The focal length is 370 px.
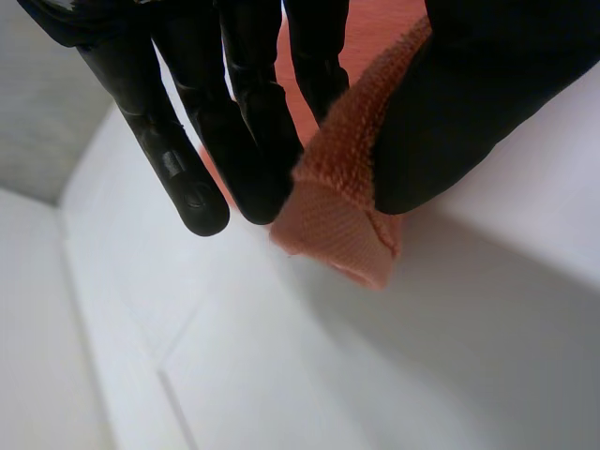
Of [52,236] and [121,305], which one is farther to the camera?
[52,236]

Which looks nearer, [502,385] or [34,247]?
[502,385]

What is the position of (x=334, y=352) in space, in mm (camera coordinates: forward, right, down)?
(215, 19, 73)

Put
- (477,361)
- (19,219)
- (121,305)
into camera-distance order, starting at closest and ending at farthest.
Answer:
(477,361), (121,305), (19,219)

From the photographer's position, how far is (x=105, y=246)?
0.473 m

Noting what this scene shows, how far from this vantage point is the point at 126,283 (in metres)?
0.401

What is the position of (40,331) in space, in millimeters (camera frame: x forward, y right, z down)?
(407, -290, 115)

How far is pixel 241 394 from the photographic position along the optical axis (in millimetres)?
252

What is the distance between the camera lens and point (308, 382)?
22.1 cm

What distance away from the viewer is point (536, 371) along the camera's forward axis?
0.495ft

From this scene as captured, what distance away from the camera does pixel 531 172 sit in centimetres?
16.9

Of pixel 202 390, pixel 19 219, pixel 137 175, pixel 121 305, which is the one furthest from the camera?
pixel 19 219

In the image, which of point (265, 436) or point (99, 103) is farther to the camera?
point (99, 103)

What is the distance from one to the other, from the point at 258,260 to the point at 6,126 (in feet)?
1.957

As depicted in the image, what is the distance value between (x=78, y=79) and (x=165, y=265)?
18.72 inches

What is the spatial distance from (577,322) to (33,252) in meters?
0.622

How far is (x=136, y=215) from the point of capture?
44.4 cm

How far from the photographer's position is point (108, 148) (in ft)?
2.044

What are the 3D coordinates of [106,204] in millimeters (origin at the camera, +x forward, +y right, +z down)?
(525, -279, -33)

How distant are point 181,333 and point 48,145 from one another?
1.782 feet

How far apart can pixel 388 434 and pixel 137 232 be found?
35.1 cm

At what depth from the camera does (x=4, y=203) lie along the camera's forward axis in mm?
589

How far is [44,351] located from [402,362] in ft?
1.270
